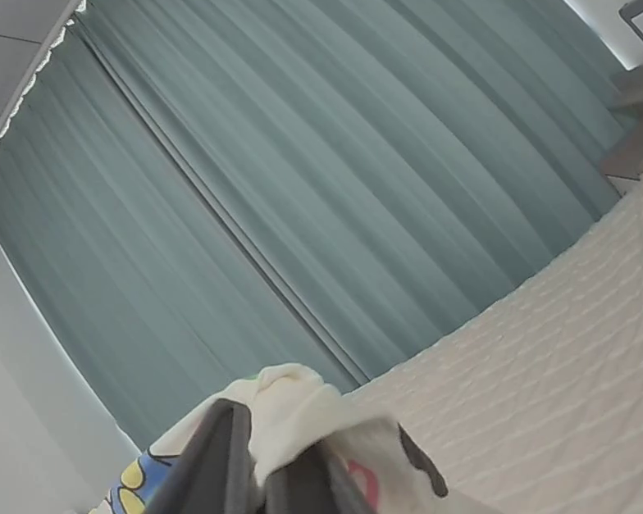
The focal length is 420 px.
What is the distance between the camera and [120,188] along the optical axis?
213.4cm

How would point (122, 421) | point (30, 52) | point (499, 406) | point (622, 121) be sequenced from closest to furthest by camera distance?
point (499, 406)
point (622, 121)
point (30, 52)
point (122, 421)

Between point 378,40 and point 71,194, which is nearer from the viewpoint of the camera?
point 378,40

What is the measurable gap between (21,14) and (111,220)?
1291 mm

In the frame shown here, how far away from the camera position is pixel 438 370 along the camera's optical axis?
1443 millimetres

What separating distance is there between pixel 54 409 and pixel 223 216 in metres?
1.670

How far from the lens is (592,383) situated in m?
0.826

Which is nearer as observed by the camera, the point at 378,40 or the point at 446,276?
the point at 378,40

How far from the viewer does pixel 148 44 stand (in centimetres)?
188.1

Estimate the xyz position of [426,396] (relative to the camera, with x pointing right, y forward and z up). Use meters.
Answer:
(0.333, 1.346, -0.440)

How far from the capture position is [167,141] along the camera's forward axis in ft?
6.482

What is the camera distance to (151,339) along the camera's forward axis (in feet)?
7.681

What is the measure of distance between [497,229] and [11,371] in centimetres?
275.4

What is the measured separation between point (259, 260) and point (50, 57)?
71.33 inches

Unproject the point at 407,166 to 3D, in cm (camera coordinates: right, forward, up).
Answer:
(36.5, 175.7, 36.7)

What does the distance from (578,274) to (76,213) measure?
2476mm

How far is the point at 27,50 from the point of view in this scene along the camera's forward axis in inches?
75.80

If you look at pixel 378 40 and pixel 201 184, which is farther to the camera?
pixel 201 184

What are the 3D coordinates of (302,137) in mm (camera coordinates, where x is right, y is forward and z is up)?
(-77, 1824, 524)

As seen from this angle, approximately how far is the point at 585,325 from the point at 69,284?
264.2cm

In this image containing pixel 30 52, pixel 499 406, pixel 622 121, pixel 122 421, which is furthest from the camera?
pixel 122 421

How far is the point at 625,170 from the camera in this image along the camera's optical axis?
144.1 cm

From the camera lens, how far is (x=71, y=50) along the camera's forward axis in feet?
6.569
